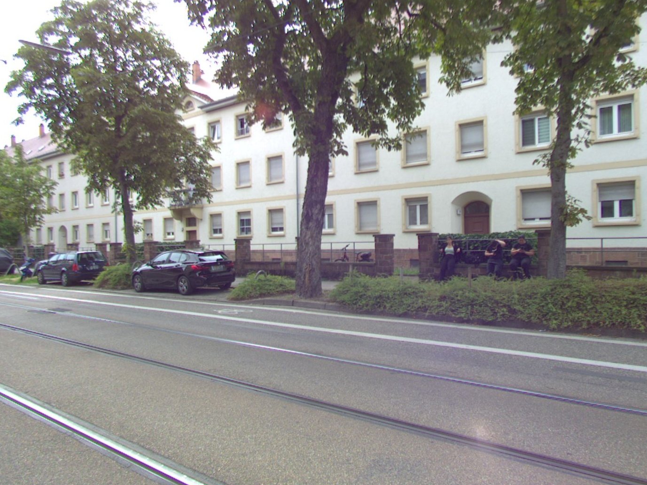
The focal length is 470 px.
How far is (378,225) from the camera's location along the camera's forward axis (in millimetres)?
22911

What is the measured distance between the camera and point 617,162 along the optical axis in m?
16.7

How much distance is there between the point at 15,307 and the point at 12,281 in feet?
45.4

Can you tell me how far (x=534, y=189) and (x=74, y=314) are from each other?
16.5 metres

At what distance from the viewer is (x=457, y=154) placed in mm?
20441

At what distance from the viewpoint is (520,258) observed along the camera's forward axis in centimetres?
1291

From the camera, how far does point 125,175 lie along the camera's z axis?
18.8 meters

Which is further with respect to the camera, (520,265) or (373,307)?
(520,265)

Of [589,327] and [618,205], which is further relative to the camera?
[618,205]

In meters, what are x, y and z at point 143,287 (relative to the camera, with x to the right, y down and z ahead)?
(-6.28, 1.51, 16.50)

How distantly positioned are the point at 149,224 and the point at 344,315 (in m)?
29.3

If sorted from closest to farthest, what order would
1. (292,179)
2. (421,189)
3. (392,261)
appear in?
1. (392,261)
2. (421,189)
3. (292,179)

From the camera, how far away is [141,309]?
1133cm

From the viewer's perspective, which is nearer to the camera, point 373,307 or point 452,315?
point 452,315

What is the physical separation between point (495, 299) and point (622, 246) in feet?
35.6

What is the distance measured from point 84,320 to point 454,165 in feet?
52.9

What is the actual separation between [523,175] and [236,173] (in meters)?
17.3

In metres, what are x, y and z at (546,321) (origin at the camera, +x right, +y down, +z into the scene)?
(3.87, 1.34, 8.07)

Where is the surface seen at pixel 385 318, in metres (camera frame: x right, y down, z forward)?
(1.24, 1.48, 9.40)

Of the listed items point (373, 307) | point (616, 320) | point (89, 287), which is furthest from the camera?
point (89, 287)

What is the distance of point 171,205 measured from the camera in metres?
32.5

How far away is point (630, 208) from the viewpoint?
16888mm

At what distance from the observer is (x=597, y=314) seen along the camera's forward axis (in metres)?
7.69
